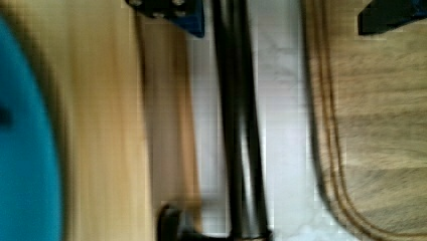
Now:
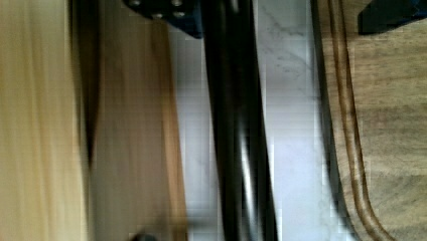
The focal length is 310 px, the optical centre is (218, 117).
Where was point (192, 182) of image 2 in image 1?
[204, 171]
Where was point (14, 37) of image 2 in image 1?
[101, 72]
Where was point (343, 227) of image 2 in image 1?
[327, 211]
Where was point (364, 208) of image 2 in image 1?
[341, 194]
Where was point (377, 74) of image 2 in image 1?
[353, 88]
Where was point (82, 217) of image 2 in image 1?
[144, 186]
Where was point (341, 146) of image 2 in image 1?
[324, 144]
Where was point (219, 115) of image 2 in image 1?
[229, 122]
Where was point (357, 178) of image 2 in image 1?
[335, 170]
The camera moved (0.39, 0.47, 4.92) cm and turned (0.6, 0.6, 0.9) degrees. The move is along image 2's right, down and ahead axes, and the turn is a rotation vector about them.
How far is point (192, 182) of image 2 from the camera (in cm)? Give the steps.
Match in image 1: (204, 171)
Lens distortion: small
Without the rotation = (204, 171) rotated by (-0.6, -0.6, -0.9) degrees = (202, 175)
Parallax in x = 202 - 192 = 10 px
Pixels from centre = 202 - 218 = -16 px
Depth = (focal length * move right - pixels from centre * move ahead) / parallax = (310 * 0.39 - (-16) * 4.92) / 10 = (120.9 - (-78.72)) / 10 = 199.62 / 10 = 20.0 cm
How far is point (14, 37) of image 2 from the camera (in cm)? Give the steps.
Match in image 1: (101, 72)
Lens distortion: small
Without the rotation = (101, 72) rotated by (-0.6, -0.6, -0.9) degrees = (97, 77)
Parallax in x = 97 - 14 = 83 px
Pixels from centre = 97 - 218 = -121 px
Depth = (focal length * move right - pixels from centre * move ahead) / parallax = (310 * 0.39 - (-121) * 4.92) / 83 = (120.9 - (-595.32)) / 83 = 716.22 / 83 = 8.6 cm
